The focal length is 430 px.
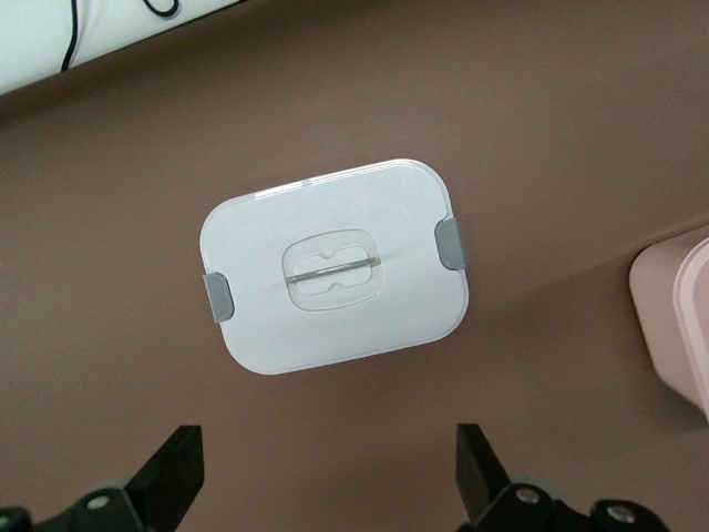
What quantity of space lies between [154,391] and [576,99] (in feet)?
2.162

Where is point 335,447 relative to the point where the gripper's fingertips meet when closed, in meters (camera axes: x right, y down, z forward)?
(-0.021, 0.177, 0.417)

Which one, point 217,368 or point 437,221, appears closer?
point 437,221

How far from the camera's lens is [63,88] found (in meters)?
0.539

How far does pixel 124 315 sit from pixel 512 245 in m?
0.516

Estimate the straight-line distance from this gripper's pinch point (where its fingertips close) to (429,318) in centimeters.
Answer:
39.5

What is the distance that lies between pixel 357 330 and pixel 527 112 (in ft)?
1.115

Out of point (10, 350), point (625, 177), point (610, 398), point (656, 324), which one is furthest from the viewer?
point (10, 350)

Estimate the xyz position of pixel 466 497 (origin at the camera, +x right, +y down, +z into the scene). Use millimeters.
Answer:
(34, 70, 133)

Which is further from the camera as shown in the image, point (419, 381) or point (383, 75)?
point (419, 381)

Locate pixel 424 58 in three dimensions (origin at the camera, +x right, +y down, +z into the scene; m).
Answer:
(0.080, -0.255, 0.512)

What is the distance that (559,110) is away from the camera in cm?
51.1

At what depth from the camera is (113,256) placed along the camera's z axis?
1.848 feet

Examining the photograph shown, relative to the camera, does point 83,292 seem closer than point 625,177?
No

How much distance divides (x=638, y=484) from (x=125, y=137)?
2.646 feet

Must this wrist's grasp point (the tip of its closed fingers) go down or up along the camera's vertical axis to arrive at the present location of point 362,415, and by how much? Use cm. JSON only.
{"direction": "down", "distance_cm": 13.1}

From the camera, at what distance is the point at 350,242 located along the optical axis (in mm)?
539

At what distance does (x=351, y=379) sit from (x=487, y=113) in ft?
1.235

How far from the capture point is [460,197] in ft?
1.745

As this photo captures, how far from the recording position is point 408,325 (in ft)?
1.803

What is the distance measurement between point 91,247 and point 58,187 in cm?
8.7

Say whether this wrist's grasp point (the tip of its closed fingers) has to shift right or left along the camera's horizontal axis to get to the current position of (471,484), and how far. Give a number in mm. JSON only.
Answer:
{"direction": "right", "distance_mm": 45}

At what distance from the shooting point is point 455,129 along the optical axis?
0.521m

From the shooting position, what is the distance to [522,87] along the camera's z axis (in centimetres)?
51.1

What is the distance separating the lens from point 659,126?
50.7 centimetres

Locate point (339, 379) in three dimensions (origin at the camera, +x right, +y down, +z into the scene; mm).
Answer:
(-24, 144, 570)

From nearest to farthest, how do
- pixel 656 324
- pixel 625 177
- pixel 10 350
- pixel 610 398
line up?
1. pixel 656 324
2. pixel 625 177
3. pixel 610 398
4. pixel 10 350
